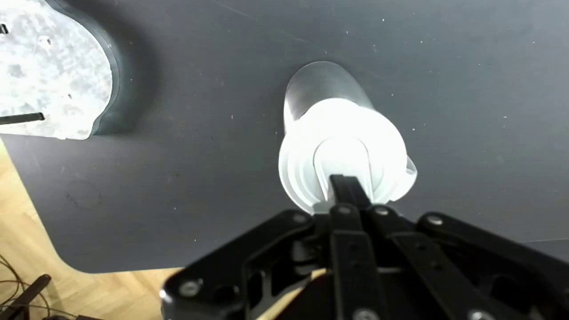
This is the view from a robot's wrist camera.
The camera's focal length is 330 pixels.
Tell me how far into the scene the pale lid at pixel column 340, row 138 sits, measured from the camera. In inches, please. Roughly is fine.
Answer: Approx. 8 inches.
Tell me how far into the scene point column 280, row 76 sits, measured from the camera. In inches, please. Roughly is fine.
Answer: Approx. 17 inches.
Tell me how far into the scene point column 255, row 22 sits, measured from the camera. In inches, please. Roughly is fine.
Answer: Approx. 16 inches.
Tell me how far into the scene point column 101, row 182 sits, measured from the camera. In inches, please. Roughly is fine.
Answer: Approx. 20 inches.
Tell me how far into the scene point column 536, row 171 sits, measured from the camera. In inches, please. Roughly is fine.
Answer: Approx. 19 inches.
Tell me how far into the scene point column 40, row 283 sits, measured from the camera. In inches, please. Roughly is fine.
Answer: Approx. 60 inches.
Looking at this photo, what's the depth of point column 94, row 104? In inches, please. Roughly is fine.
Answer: Approx. 17 inches.
